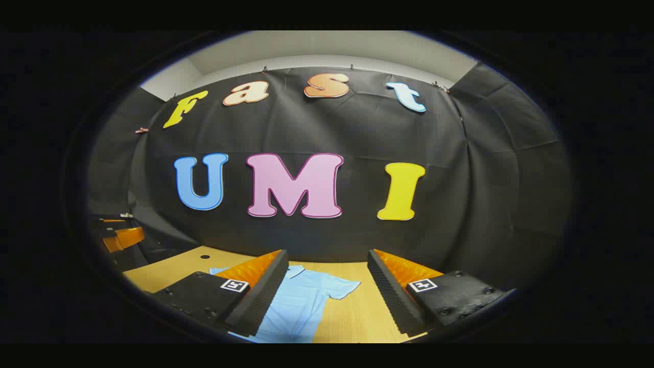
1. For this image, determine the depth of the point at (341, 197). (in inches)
24.1
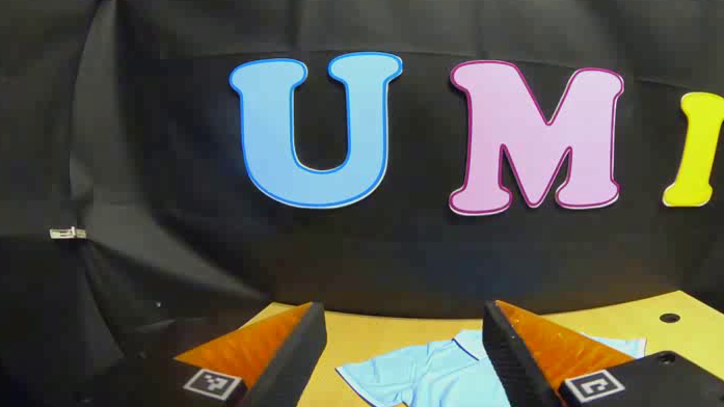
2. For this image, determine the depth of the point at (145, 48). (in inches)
24.1
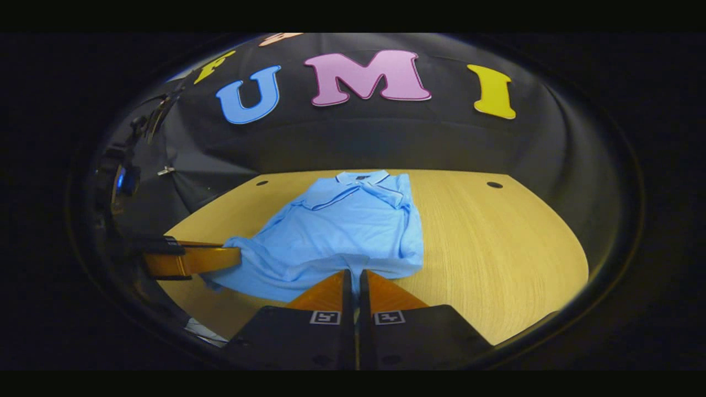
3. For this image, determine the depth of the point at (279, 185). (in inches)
23.4
